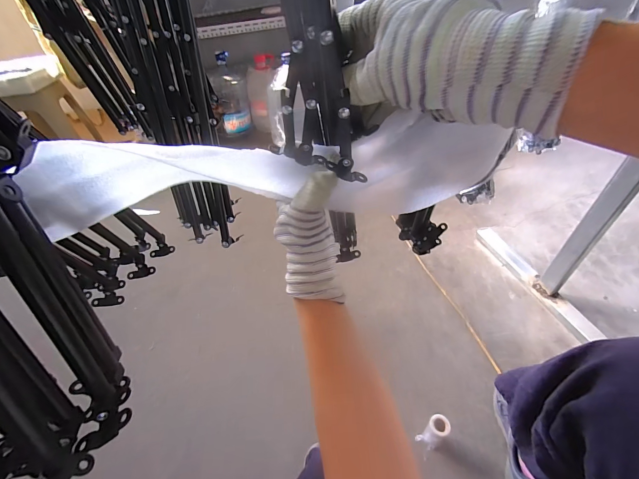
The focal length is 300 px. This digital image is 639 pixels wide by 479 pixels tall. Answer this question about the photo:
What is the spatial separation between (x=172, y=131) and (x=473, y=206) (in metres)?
1.222

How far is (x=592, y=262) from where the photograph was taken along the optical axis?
1.012m

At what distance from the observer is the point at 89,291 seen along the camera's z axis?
36.7 cm

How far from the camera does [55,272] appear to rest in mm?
162

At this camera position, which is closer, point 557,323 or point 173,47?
point 173,47

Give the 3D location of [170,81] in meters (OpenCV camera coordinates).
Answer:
(-0.170, -0.181, 0.340)

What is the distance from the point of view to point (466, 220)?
122.3 centimetres

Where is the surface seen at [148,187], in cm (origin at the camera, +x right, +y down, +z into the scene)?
(-15.8, -4.9, 27.7)

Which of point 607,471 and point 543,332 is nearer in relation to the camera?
point 607,471

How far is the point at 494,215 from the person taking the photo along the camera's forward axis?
121.3cm

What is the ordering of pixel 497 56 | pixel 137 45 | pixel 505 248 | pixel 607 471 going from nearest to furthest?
pixel 497 56, pixel 137 45, pixel 607 471, pixel 505 248

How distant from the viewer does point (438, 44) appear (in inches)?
5.01

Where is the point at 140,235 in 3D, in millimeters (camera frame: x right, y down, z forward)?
(-243, -5, 408)

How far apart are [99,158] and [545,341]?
3.445ft

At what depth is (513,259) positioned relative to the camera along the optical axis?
1.016 meters

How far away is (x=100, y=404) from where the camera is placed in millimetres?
179

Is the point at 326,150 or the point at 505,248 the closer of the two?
the point at 326,150

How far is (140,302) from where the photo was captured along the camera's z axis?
911 mm

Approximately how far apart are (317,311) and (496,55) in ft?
0.703

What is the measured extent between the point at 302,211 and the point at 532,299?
978mm

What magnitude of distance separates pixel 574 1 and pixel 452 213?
3.689 feet

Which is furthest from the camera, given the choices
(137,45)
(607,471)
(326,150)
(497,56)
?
(607,471)

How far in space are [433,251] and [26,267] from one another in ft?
3.735
